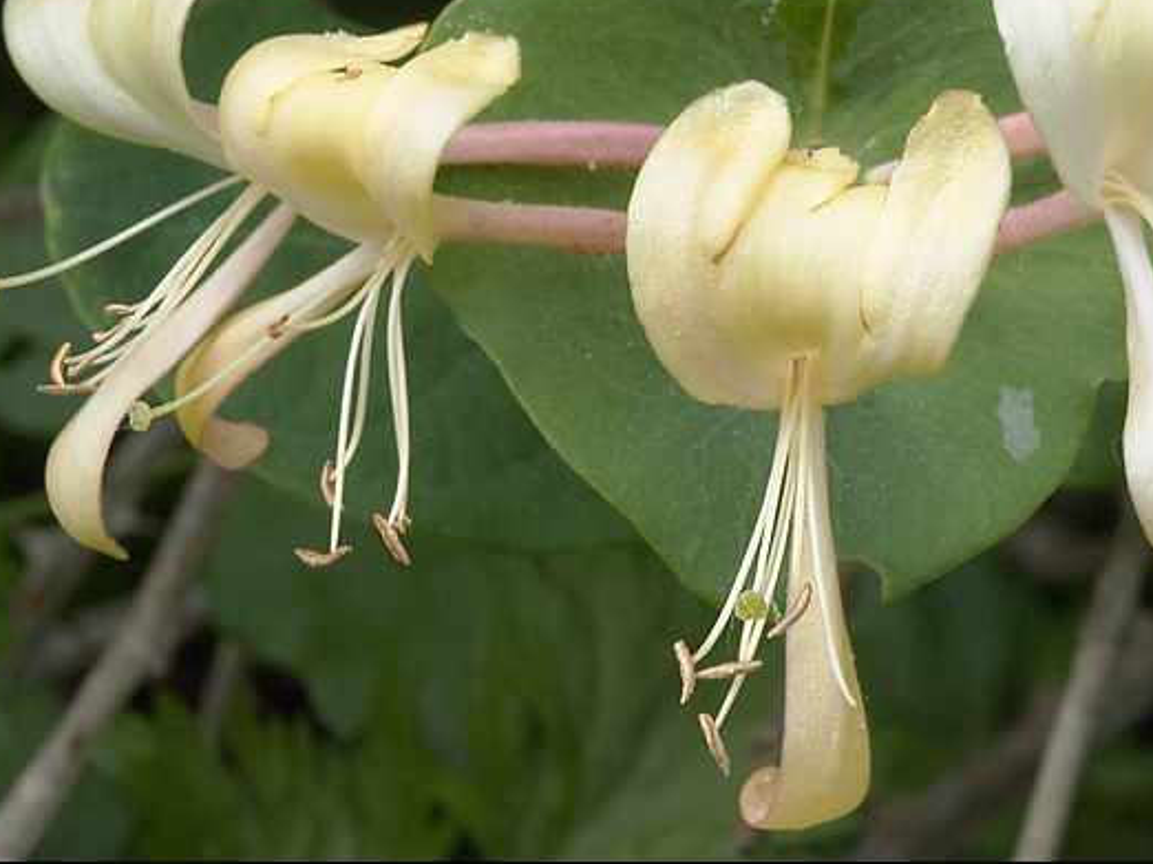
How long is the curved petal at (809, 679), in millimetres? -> Best guess, 25 millimetres.
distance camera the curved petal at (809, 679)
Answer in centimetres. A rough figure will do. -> It's 16 centimetres away.
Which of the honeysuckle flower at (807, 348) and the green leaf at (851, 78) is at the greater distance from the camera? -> I'd go with the green leaf.
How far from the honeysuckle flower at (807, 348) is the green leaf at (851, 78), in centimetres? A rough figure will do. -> approx 4 centimetres
